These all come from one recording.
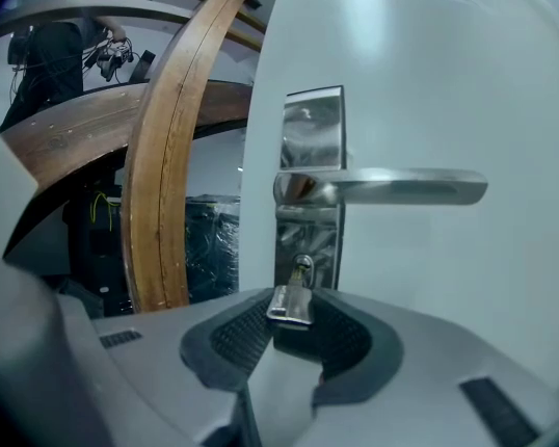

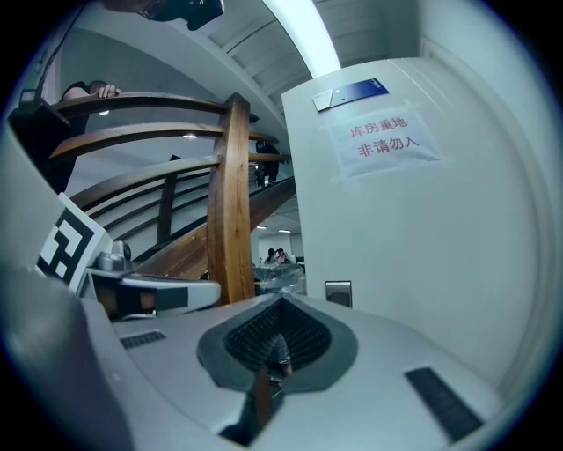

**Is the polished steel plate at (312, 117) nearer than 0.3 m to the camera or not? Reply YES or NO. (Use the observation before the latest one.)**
YES

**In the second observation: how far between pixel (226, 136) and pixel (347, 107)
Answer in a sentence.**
I get 0.576 m.

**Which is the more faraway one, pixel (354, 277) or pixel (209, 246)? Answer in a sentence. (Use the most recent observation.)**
Pixel (209, 246) is further.

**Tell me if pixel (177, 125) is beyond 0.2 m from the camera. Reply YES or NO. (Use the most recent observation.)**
YES

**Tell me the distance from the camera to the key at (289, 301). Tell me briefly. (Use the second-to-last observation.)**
About 0.103 m from the camera.

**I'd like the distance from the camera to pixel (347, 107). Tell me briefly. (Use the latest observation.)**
Roughly 0.344 m from the viewpoint.

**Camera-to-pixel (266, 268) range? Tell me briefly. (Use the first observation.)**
Somewhere near 0.182 m.

